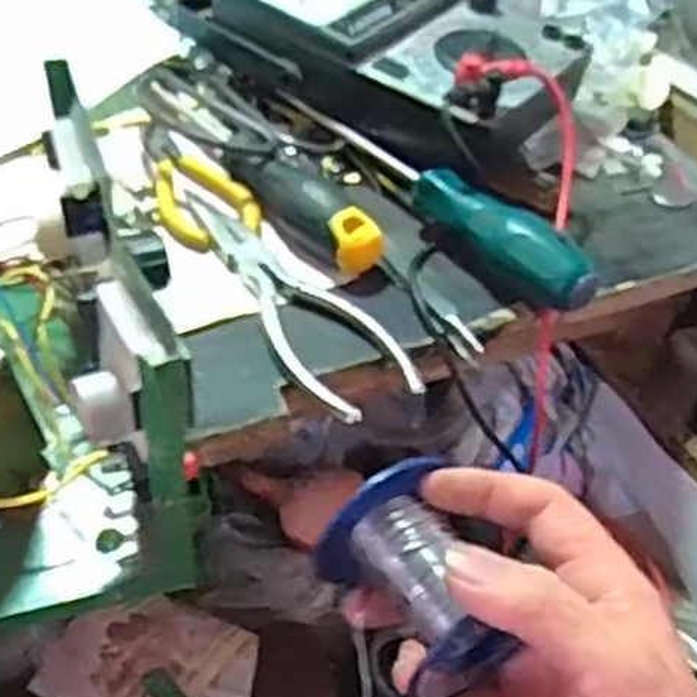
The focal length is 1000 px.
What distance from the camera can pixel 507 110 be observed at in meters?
0.461

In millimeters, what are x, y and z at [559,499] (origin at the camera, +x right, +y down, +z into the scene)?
(78, 56, 376)

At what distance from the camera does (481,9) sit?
0.527 m

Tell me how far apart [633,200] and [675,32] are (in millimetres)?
145

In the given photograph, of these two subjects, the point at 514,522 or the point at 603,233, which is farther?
the point at 603,233

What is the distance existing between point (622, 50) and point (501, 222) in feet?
0.685

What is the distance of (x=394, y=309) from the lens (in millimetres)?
423

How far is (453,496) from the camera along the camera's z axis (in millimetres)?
378

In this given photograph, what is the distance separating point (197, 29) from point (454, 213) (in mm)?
184

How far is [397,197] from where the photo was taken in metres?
0.489

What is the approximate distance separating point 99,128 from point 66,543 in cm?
25.2

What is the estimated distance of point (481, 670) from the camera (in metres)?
0.369

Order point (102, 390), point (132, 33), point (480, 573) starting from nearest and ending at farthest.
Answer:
point (102, 390)
point (480, 573)
point (132, 33)

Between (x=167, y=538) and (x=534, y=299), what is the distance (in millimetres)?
195

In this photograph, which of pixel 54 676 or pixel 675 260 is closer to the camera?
pixel 54 676

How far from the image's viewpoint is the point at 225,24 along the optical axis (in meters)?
0.506

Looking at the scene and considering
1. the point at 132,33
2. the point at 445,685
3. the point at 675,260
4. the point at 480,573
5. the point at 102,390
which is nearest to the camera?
the point at 102,390

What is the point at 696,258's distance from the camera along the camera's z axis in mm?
474

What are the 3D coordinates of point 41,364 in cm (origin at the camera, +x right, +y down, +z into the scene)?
(-10.3, 0.6, 32.8)

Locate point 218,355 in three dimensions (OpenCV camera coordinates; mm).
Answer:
(-52, 3, 393)

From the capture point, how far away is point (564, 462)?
0.556 metres

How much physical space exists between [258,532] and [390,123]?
21.1 cm

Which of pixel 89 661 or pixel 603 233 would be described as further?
pixel 603 233
